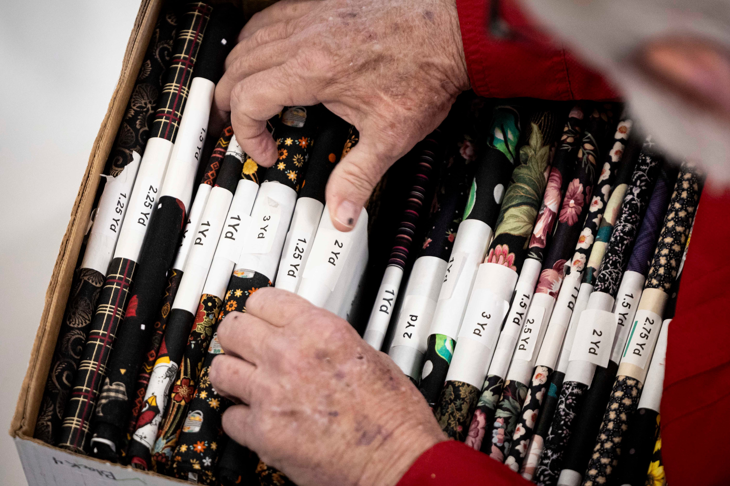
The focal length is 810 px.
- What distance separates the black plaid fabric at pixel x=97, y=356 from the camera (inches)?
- Around 18.2 inches.
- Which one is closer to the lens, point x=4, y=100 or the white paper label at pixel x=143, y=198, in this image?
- The white paper label at pixel x=143, y=198.
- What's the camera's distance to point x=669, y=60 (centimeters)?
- Around 23.7 centimeters.
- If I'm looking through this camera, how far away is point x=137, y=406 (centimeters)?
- Around 46.4 centimeters.
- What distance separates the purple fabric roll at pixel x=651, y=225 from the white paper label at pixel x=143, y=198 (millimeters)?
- Around 299 millimeters.
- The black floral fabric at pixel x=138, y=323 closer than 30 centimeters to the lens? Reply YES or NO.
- NO.
